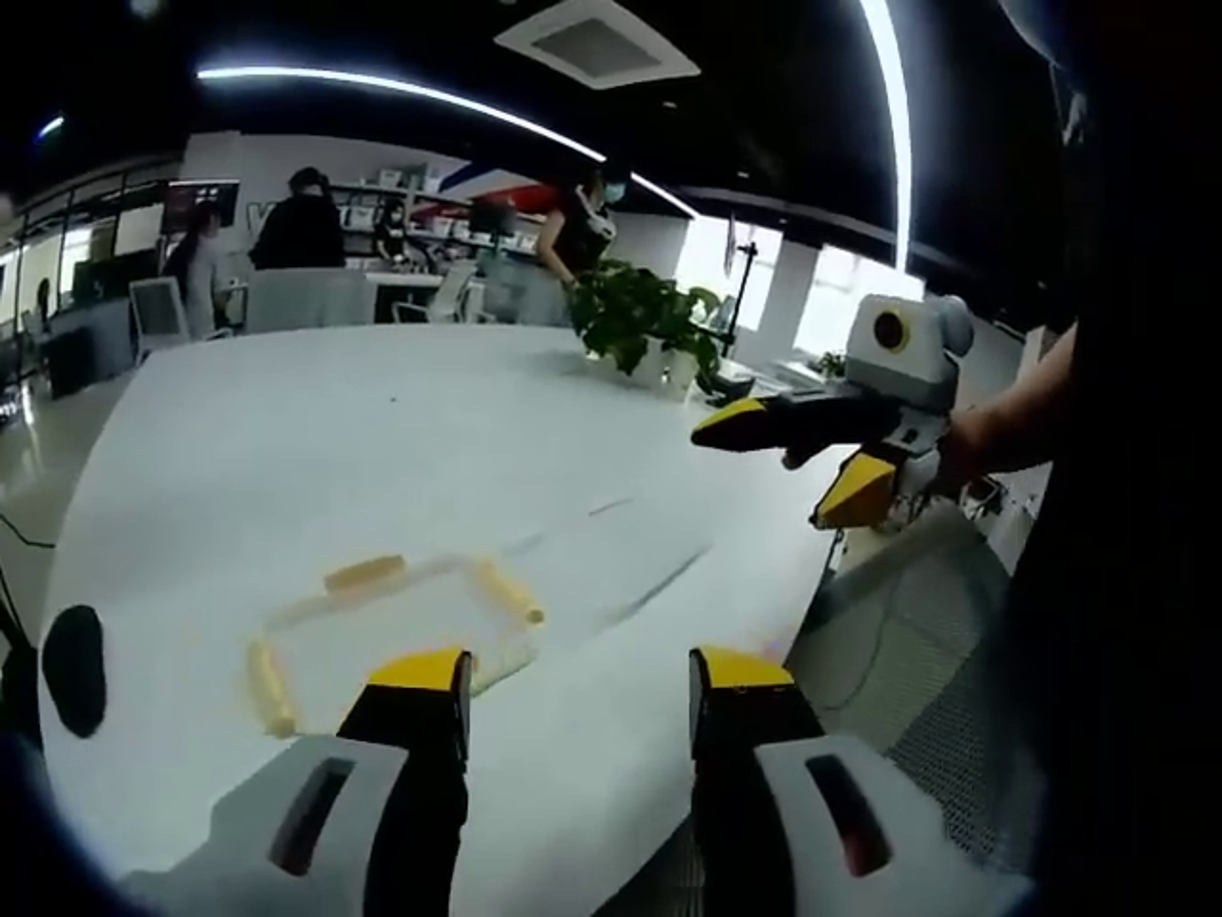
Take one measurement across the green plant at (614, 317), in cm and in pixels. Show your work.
Actual span ~ 26.6 cm
Edges: (573, 317), (690, 317)
Span in the image = 690 - 573 = 117 px
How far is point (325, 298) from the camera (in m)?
1.102
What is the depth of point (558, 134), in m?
3.749
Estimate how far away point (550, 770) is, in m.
0.175
